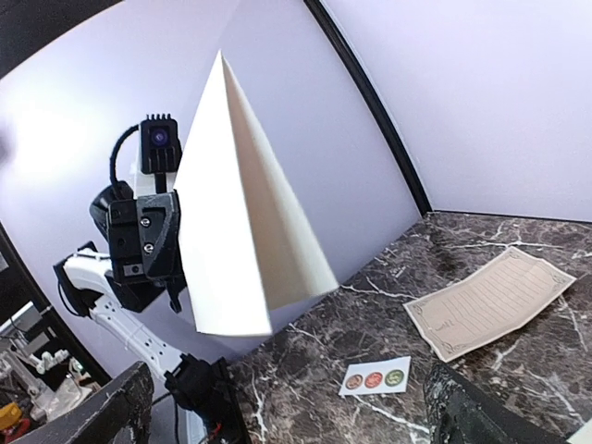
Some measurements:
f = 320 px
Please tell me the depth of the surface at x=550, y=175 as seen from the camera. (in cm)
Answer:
About 47.8 cm
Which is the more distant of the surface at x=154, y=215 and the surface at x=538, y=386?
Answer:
The surface at x=538, y=386
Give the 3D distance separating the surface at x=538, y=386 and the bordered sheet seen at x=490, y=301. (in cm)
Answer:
About 18.8 cm
